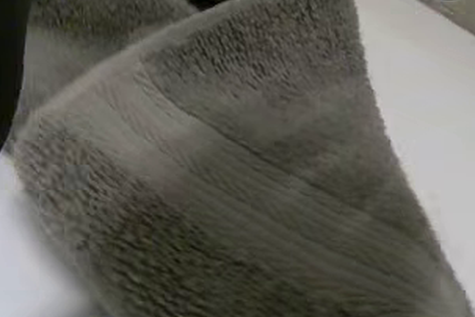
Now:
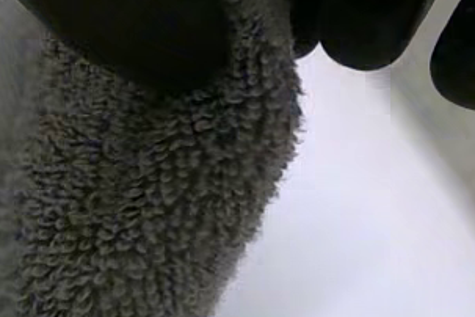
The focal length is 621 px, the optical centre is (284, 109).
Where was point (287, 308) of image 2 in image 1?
out of view
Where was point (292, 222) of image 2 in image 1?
out of view
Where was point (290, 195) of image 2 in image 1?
out of view
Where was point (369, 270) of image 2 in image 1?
out of view
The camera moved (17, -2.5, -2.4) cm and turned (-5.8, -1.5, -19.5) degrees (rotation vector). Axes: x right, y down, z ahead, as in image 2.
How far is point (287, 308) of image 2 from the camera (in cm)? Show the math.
Same point in image 1: out of view, so can't triangulate
Depth ≈ 44.2 cm
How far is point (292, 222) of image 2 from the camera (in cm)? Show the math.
Same point in image 1: out of view, so can't triangulate
Depth ≈ 48.9 cm
